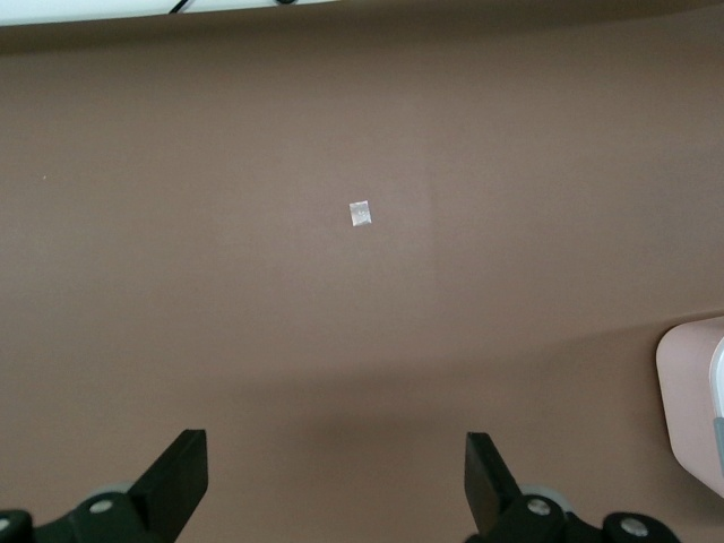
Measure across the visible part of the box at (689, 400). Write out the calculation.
Actual size ≈ 17.1 cm
Opposite edges: (689, 322), (689, 472)
Apparent size = 472 - 322 = 150 px
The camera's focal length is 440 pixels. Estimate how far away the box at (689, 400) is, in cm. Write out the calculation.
Depth = focal length * actual size / apparent size = 440 * 17.1 / 150 = 50.2 cm
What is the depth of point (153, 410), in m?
0.537
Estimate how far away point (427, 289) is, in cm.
52.3
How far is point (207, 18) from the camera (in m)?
0.513
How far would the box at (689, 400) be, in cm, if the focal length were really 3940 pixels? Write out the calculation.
Depth = focal length * actual size / apparent size = 3940 * 17.1 / 150 = 449.2 cm
